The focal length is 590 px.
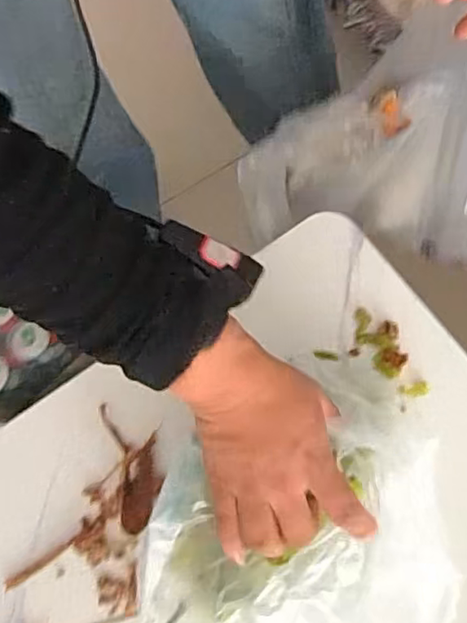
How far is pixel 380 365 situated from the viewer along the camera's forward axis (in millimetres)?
490

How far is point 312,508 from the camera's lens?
377 mm

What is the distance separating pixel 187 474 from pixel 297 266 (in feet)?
0.71

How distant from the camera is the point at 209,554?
0.39 metres

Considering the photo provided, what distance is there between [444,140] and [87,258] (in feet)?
1.06

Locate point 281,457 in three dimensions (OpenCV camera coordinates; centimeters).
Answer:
(3.1, 8.9, 36.2)

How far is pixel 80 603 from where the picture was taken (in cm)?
46.7

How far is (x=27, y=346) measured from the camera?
794 millimetres

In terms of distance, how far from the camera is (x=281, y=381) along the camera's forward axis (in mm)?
367

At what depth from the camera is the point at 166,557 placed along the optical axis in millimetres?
396

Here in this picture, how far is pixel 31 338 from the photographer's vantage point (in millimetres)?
797

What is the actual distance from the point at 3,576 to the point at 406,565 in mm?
307

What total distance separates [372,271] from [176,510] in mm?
266

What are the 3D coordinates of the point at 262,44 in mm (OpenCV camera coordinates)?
(36, -316, 698)

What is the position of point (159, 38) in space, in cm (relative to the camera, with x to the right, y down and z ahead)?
(-13.6, -51.7, 113.7)

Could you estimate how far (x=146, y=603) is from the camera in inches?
15.31

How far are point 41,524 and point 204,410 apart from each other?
21.0 centimetres
